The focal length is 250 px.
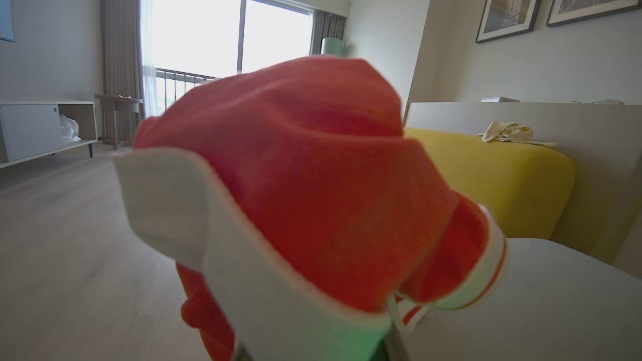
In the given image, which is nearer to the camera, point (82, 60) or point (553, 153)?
point (553, 153)

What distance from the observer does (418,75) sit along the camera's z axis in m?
2.03

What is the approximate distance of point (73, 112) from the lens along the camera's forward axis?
6.456 ft

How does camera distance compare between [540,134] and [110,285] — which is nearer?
[110,285]

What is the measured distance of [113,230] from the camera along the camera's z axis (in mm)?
1153

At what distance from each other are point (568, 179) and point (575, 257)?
344mm

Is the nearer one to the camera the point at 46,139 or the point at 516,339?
the point at 516,339

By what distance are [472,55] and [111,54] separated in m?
3.64

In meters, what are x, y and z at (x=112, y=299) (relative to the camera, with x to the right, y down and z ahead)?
(-0.668, 0.382, 0.777)

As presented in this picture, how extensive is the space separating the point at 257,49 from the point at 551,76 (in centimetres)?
329.6

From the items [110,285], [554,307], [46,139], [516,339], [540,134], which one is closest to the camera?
[516,339]

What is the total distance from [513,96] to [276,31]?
3.10 meters

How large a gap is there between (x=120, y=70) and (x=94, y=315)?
3110 mm

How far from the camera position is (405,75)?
210.7cm

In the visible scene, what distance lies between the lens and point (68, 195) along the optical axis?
1.41 metres

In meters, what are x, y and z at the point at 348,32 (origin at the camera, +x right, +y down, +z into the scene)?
(0.382, -2.028, 3.389)

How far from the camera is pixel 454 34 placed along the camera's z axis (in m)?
2.00

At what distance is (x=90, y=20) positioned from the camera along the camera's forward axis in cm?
242.2

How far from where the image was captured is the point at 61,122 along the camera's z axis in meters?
1.73

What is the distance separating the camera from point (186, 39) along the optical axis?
3201mm

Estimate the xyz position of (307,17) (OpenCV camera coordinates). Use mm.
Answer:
(-190, -2329, 3535)

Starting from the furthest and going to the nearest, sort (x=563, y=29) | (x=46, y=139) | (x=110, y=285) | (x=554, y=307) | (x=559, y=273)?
1. (x=46, y=139)
2. (x=563, y=29)
3. (x=110, y=285)
4. (x=559, y=273)
5. (x=554, y=307)

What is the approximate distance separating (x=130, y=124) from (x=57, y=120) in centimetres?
113.5
